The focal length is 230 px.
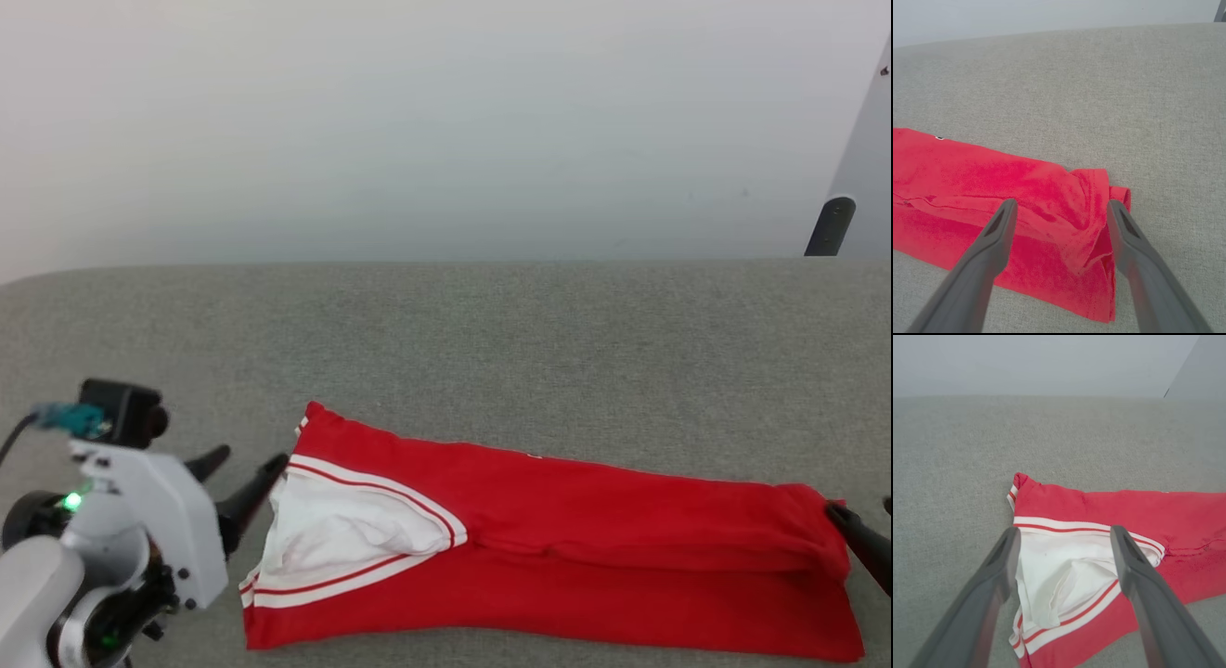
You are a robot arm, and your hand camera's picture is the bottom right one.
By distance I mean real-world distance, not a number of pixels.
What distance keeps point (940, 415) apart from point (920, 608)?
0.842ft

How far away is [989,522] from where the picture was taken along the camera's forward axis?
0.820 feet

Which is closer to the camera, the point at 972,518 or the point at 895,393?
the point at 972,518

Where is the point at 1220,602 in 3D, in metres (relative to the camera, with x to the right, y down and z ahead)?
(0.198, 0.125, 0.271)

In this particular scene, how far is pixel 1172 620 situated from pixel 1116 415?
404mm

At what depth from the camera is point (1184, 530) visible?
0.286 meters

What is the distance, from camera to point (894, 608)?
0.642 ft

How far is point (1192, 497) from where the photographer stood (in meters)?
0.318

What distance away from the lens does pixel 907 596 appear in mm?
202

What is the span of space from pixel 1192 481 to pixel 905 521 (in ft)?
1.281

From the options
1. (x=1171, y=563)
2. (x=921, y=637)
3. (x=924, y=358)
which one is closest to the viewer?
(x=921, y=637)

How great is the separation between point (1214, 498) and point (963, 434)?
368 millimetres

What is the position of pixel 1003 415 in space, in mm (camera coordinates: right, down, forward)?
(-86, -132, 351)

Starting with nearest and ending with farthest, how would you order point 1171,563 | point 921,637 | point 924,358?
point 921,637
point 1171,563
point 924,358

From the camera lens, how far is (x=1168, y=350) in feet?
1.932

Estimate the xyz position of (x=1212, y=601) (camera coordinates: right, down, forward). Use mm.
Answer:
(187, 122, 270)

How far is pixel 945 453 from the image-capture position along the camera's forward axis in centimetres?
28.8

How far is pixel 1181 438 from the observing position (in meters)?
0.415

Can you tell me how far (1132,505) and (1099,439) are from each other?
131 mm

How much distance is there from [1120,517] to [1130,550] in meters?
0.186

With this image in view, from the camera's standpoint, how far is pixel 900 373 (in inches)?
18.05

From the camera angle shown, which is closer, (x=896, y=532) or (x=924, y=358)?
(x=896, y=532)

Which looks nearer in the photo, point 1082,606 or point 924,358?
point 1082,606
